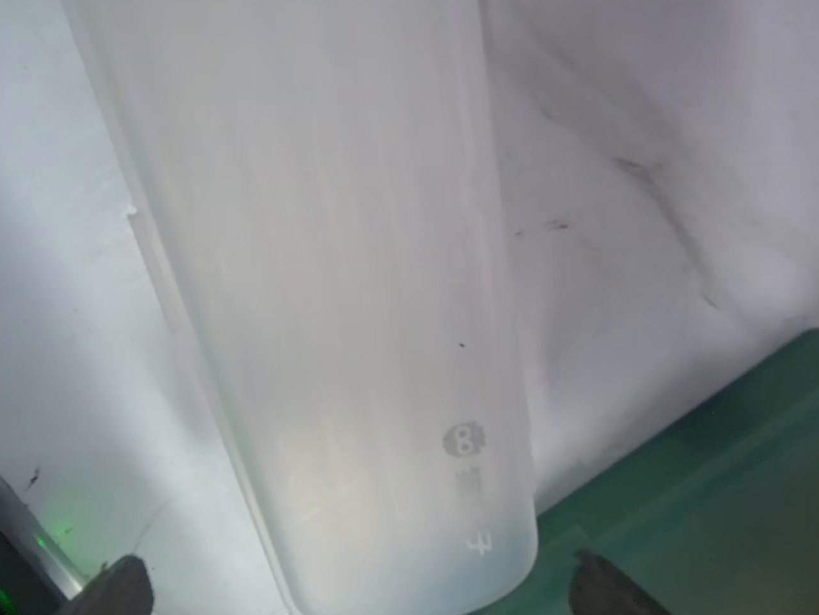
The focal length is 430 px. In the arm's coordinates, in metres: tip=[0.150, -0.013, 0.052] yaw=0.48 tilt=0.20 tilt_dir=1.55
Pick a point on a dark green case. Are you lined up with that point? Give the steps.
Dark green case: pixel (804, 501)
Going straight down, the gripper lands at: (362, 517)
Error right in the picture ≈ 0.110 m
Error up in the picture ≈ 0.007 m
Picture right, in the arm's axes = (cos(yaw), sin(yaw)) = (cos(0.48), sin(0.48)) = (0.887, 0.462)
Picture up, in the arm's axes = (-sin(yaw), cos(yaw)) = (-0.462, 0.887)
Move = error right · picture right + error up · picture up = 0.110 · (0.887, 0.462) + 0.007 · (-0.462, 0.887) = (0.094, 0.057) m
Target = tip + move = (0.150, -0.013) + (0.094, 0.057) = (0.244, 0.044) m
Distance to move = √(0.094² + 0.057²) = 0.110 m
Lined up (within 0.02 m)? 0.110 ≥ 0.02, so no
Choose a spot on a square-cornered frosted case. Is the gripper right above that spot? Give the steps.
Square-cornered frosted case: pixel (375, 406)
Going straight down, the gripper lands at: (362, 517)
Error right in the picture ≈ 0.004 m
Error up in the picture ≈ 0.029 m
Picture right, in the arm's axes = (cos(yaw), sin(yaw)) = (cos(0.48), sin(0.48)) = (0.887, 0.462)
Picture up, in the arm's axes = (-sin(yaw), cos(yaw)) = (-0.462, 0.887)
Move = error right · picture right + error up · picture up = 0.004 · (0.887, 0.462) + 0.029 · (-0.462, 0.887) = (-0.010, 0.028) m
Target = tip + move = (0.150, -0.013) + (-0.010, 0.028) = (0.140, 0.015) m
Distance to move = √((-0.010)² + 0.028²) = 0.030 m
Lined up (within 0.02 m)? 0.030 ≥ 0.02, so no
